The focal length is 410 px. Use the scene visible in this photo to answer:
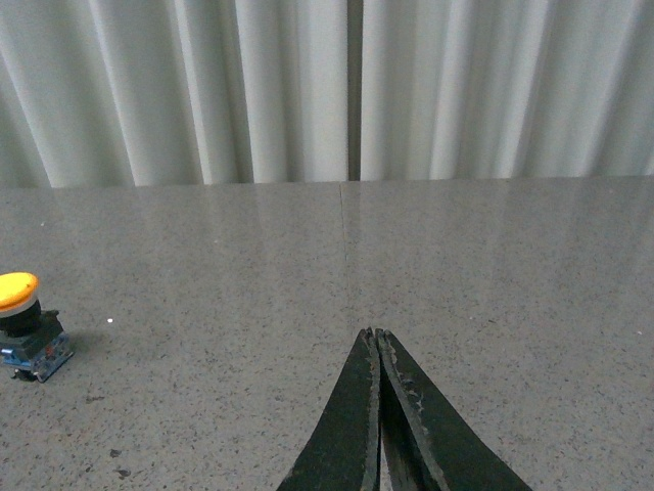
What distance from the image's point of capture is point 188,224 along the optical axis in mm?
547

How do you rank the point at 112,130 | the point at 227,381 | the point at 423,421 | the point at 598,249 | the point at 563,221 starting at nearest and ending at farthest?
the point at 423,421 < the point at 227,381 < the point at 598,249 < the point at 563,221 < the point at 112,130

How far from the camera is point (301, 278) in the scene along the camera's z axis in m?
0.428

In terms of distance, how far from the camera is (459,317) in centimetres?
36.7

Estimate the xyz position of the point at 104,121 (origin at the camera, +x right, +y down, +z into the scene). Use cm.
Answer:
(-37.5, -21.7, 67.9)

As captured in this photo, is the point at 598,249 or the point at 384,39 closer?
the point at 598,249

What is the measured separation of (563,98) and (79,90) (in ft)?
2.556

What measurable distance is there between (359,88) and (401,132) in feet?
0.333

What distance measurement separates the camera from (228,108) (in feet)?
2.168

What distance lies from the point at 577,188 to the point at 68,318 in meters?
0.709

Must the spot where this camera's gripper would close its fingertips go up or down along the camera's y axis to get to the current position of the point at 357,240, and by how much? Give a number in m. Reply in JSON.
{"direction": "up", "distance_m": 0.034}

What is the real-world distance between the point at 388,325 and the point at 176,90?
539 mm

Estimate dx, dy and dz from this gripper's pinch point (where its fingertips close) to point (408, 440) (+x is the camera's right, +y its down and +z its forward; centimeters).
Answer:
(0.6, 0.9, -3.3)

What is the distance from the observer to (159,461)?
249 millimetres

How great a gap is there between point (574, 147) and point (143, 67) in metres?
0.711

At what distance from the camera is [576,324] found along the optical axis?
0.357 meters

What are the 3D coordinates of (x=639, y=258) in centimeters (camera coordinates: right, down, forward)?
(35.2, 0.9, 45.5)

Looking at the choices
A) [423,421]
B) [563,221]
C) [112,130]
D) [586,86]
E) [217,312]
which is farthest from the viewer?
[112,130]

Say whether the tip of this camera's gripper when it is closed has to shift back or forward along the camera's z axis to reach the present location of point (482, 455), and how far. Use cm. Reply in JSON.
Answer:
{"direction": "back", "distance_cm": 4.0}

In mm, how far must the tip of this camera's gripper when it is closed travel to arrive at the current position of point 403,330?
263

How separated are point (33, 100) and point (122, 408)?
571mm

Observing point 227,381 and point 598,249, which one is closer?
point 227,381

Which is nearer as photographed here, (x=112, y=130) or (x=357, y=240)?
(x=357, y=240)

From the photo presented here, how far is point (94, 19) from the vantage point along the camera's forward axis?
1.847ft

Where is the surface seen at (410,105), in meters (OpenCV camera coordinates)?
(0.134, -0.233, 0.656)

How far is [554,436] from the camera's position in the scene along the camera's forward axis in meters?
0.261

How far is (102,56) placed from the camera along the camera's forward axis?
0.607 metres
